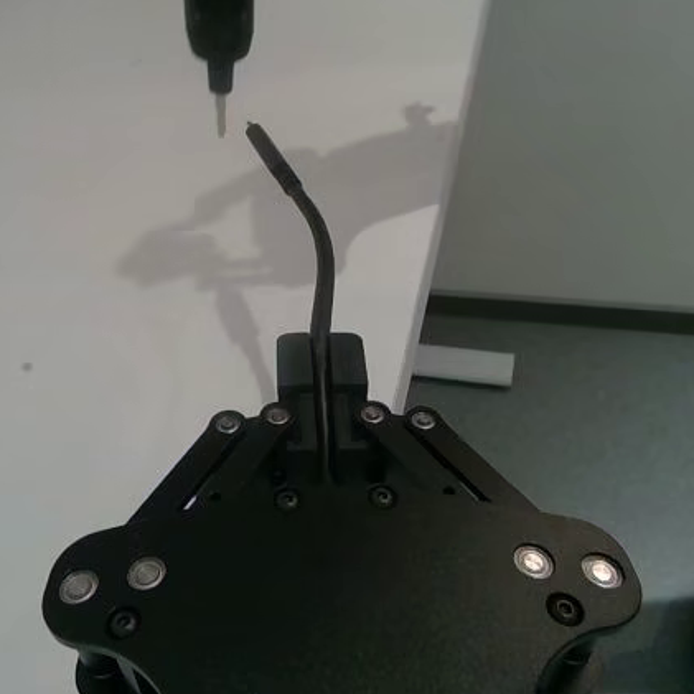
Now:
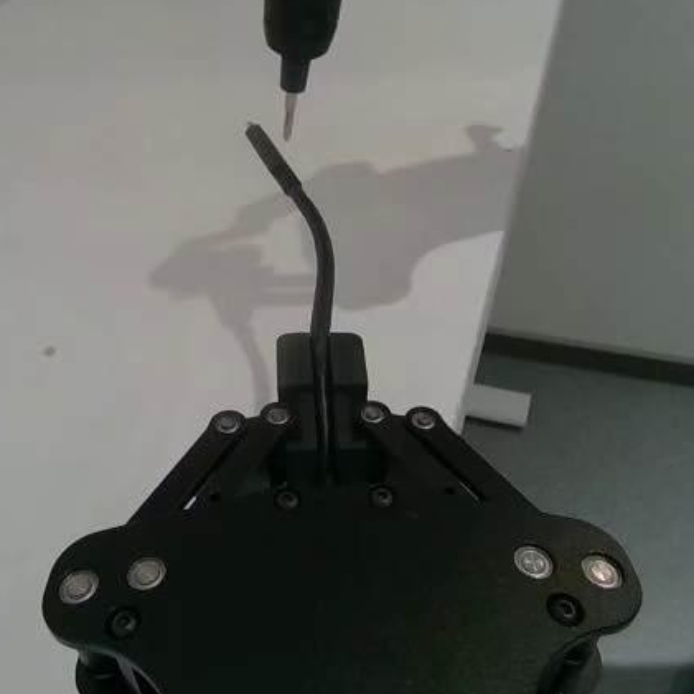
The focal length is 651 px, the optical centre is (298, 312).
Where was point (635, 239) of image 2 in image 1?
[601, 195]
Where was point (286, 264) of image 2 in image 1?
[237, 249]
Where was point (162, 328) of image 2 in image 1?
[129, 320]
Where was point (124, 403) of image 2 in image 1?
[99, 390]
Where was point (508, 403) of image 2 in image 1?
[493, 363]
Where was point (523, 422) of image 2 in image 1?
[508, 382]
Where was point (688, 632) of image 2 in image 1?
[676, 567]
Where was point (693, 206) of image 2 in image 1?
[654, 158]
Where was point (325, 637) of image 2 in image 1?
on the gripper
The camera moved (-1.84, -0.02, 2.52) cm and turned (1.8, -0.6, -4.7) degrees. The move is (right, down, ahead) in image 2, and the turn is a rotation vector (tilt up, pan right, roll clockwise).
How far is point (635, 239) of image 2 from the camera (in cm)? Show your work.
Match in image 1: (601, 195)
Lens distortion: small
Corrected for the turn = (601, 195) rotated by (-1.8, 0.6, 4.7) degrees = (616, 241)
Parallax in x = 616 - 635 = -19 px
Pixels from centre = 616 - 298 = 318 px
Depth = (focal length × move right - pixels from centre × move ahead) / parallax = (651 × (-1.84) - 318 × 2.52) / (-19) = (-1197.84 - 801.36) / (-19) = -1999.2 / (-19) = 105.2 cm
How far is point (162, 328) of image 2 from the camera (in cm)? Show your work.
Match in image 1: (129, 320)
Lens distortion: small
Corrected for the turn = (129, 320) rotated by (-1.8, 0.6, 4.7) degrees = (135, 327)
Parallax in x = 135 - 162 = -27 px
Pixels from centre = 135 - 298 = -163 px
Depth = (focal length × move right - pixels from centre × move ahead) / parallax = (651 × (-1.84) - (-163) × 2.52) / (-27) = (-1197.84 - (-410.76)) / (-27) = -787.08 / (-27) = 29.2 cm
